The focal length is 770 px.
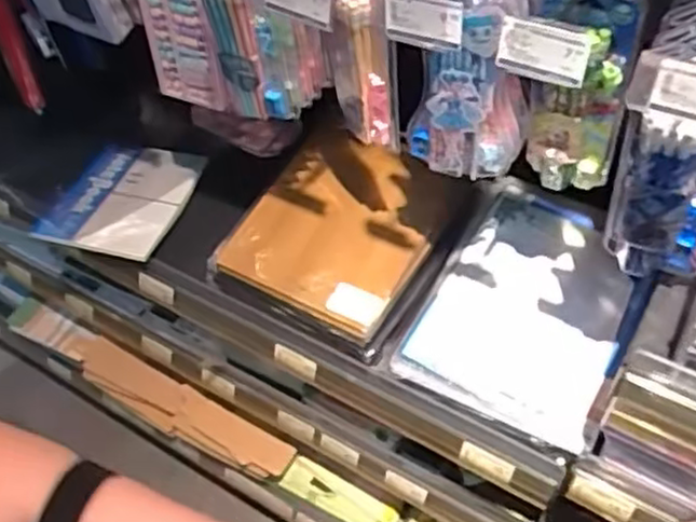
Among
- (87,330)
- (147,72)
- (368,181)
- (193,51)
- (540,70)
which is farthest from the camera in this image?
(87,330)

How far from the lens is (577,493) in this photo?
2.902 ft

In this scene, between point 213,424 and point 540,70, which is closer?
point 540,70

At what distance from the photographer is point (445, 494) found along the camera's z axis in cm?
111.5

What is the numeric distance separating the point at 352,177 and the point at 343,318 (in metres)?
0.225

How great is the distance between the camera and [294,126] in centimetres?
128.2

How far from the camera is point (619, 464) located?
0.844m

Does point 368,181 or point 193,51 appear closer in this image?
point 193,51

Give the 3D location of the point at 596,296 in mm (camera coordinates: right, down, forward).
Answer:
(313, 44, 981)

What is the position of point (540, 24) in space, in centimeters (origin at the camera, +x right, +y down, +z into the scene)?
(13.8, -17.1, 55.9)

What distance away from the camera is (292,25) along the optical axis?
0.828 meters

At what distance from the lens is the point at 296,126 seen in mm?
1277

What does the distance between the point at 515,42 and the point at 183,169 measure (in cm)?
80.9

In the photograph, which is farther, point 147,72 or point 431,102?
point 147,72

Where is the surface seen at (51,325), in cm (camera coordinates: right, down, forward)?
(-59.5, 12.9, 152.2)

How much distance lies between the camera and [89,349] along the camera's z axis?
1493 mm

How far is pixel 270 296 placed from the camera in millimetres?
1007

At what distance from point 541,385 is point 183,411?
0.730 metres

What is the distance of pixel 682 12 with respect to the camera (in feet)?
2.071

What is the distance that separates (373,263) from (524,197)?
0.818 ft

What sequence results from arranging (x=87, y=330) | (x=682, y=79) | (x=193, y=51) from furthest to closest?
(x=87, y=330) > (x=193, y=51) > (x=682, y=79)

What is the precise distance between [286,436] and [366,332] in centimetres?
40.9

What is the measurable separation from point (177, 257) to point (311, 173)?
233 millimetres
